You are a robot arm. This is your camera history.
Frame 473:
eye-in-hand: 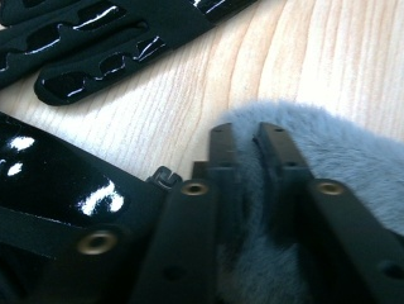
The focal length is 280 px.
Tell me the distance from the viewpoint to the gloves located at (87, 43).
Somewhere near 11.9 cm.
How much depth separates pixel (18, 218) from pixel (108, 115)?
Just about 2.7 cm.
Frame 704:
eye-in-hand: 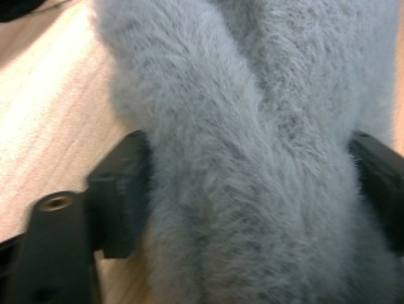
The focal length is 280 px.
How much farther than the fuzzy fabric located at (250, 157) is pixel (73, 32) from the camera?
The gap is 3.3 cm.
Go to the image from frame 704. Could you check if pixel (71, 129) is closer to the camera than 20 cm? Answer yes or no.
Yes
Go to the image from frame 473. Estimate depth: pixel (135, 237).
That's 6.4 cm.
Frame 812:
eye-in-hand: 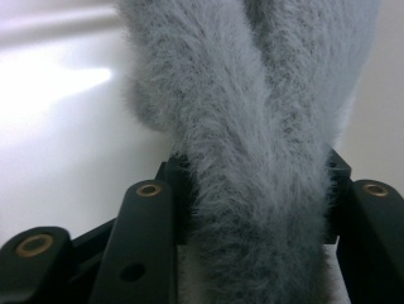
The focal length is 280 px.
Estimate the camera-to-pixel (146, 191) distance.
About 7.9 cm.
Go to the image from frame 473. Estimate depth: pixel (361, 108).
Pixel (361, 108) sits about 13.0 cm away.
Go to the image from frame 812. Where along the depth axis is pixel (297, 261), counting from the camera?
7.4 cm, roughly.
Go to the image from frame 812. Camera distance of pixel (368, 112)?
The camera is 22.8 cm from pixel (368, 112).
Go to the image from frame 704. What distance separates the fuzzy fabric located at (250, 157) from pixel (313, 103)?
It comes to 2.8 cm.
